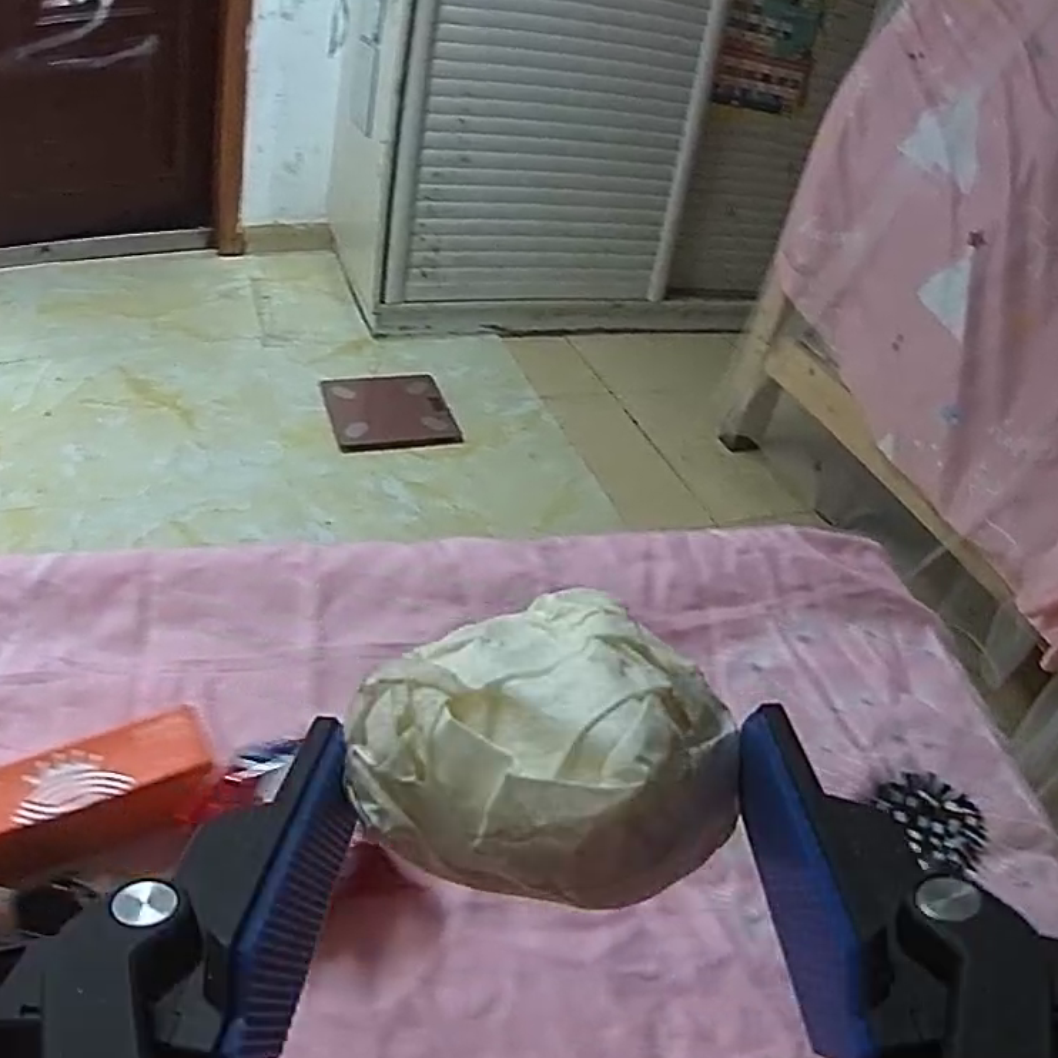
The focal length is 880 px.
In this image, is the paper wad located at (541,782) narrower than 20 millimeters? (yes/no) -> No.
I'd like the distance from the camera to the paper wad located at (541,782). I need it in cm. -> I'd estimate 9.2 centimeters.
